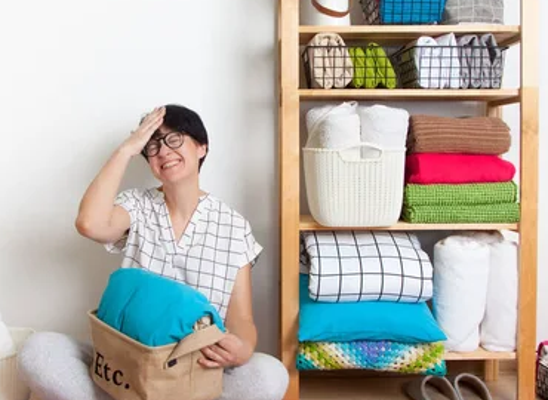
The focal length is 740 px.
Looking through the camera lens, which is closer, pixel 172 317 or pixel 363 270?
pixel 172 317

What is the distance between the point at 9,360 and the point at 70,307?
0.49 meters

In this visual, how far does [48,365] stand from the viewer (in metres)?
1.89

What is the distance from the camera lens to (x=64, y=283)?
2.51m

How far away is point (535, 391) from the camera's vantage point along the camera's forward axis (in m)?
2.36

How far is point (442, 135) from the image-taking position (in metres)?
2.17

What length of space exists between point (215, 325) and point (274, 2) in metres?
1.15

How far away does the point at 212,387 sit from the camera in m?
1.85

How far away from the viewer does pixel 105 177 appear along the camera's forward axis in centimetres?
196

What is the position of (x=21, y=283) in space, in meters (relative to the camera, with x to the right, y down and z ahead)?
(-0.87, 0.29, 2.50)

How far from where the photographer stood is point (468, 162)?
2198 millimetres

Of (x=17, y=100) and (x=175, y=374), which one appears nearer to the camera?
(x=175, y=374)

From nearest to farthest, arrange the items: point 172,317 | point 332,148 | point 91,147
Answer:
point 172,317, point 332,148, point 91,147

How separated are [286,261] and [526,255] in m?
0.69

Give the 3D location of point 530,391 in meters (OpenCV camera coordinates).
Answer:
(0.74, 0.56, 2.25)

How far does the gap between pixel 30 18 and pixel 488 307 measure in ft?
5.64

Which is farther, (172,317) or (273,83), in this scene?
(273,83)

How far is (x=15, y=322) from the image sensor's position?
2.52 m

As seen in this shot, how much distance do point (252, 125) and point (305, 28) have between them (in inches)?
17.8

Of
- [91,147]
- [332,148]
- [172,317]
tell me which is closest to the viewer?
[172,317]

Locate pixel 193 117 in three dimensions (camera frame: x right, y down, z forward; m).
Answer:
(-0.23, -0.23, 2.05)

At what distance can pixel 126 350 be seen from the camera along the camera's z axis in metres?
1.77

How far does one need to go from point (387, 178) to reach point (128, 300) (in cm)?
79
